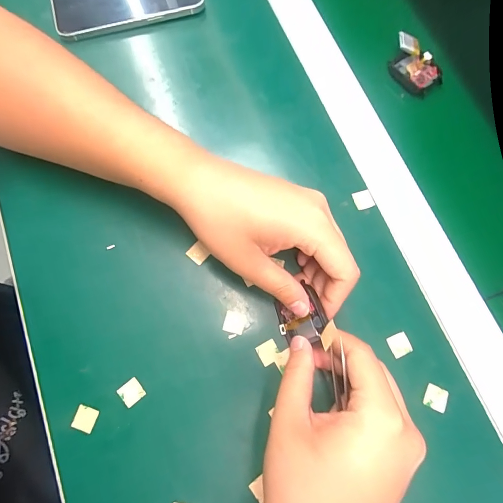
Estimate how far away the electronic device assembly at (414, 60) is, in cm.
32.1
